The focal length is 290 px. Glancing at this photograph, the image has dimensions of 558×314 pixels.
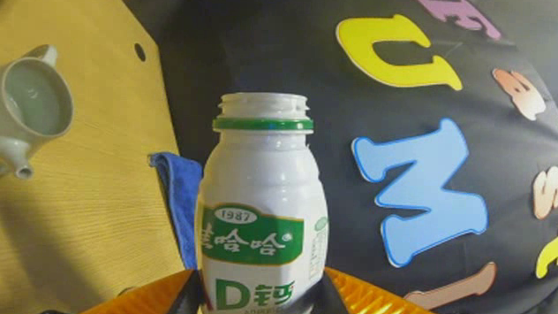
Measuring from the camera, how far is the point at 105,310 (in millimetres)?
80

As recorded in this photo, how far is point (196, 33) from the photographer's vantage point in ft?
2.287

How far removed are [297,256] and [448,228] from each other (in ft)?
2.012

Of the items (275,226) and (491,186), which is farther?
(491,186)

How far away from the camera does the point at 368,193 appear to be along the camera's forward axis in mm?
563

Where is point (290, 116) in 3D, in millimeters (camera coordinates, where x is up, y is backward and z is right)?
(17, -108, 5)

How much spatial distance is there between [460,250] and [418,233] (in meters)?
0.146

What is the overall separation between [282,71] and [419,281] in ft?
2.099

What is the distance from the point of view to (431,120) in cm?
60.1

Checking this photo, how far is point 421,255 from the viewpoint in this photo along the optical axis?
1.845 feet

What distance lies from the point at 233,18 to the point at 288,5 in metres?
0.160

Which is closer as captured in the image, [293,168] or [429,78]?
[293,168]

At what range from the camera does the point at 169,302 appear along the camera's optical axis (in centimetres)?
9.6

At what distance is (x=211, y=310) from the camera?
0.374 feet

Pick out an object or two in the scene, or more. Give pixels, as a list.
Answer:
- water bottle (261, 226)
- open teapot (0, 120)

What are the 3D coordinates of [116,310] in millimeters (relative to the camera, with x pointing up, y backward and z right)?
(-64, -83, -61)

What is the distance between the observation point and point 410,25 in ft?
2.320
